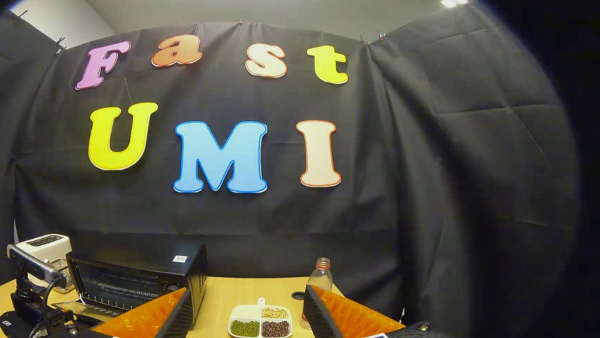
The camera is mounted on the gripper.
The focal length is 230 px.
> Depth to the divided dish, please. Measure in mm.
~395 millimeters
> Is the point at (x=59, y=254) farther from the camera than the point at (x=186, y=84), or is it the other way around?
The point at (x=186, y=84)
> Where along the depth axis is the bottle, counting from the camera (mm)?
~422 millimeters
